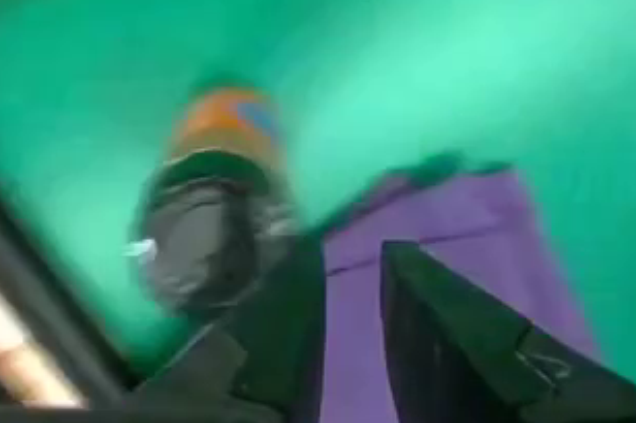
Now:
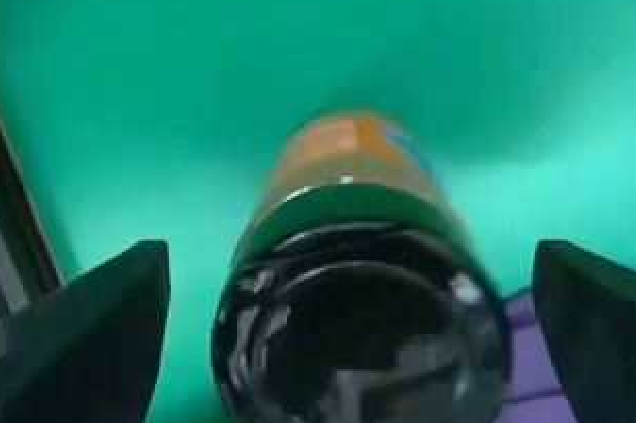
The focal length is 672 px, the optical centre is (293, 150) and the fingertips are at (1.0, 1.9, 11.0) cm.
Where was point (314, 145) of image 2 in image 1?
[193, 123]
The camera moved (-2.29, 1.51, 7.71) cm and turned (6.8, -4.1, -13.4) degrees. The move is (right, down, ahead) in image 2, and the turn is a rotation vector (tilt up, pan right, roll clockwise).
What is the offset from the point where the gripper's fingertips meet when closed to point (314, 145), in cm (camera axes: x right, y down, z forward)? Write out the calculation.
In image 1: (193, 123)
Lens distortion: small
Without the rotation = (193, 123) rotated by (-6.8, 4.1, 13.4) degrees = (241, 185)
Disparity in x = 241 - 314 = -73 px
Pixels from centre = 241 - 293 = -52 px
Depth = (focal length * move right - pixels from centre * move ahead) / disparity = (672 * (-2.29) - (-52) * 7.71) / (-73) = (-1538.88 - (-400.92)) / (-73) = -1137.96 / (-73) = 15.6 cm
Right of the camera = (x - centre x) * depth / focal length = (314 - 293) * 15.6 / 672 = 0.5 cm
Down from the camera = (y - centre y) * depth / focal length = (145 - 150) * 15.6 / 672 = -0.1 cm
Offset = (right, down, depth) - fingertips = (0.5, -0.1, 15.6) - (1.0, 1.9, 11.0) = (-0.5, -2.0, 4.6) cm
Between the fingers? no
